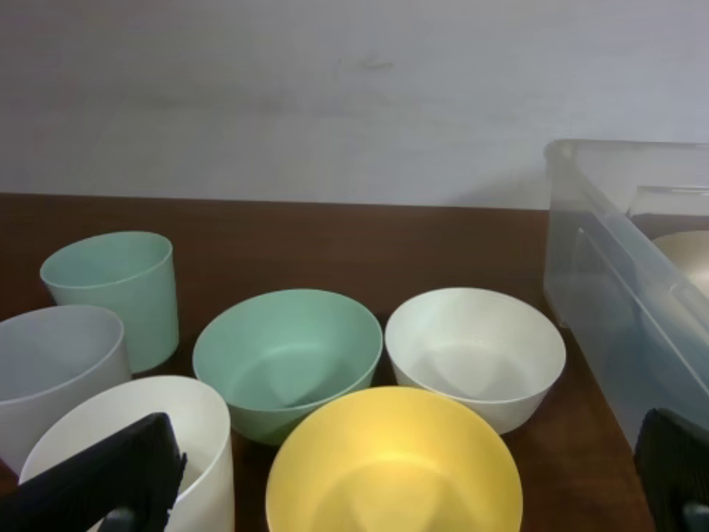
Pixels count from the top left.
### The white cup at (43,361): which way does the yellow bowl at (393,464) have to move to get there, right or left?
left

### Going by the photo, to move the white bowl at (476,348) to where the white cup is, would you go right or left?
left

### Considering only the image's vertical axis, to reach the white cup, which way does the yellow bowl at (393,464) need to move?
up

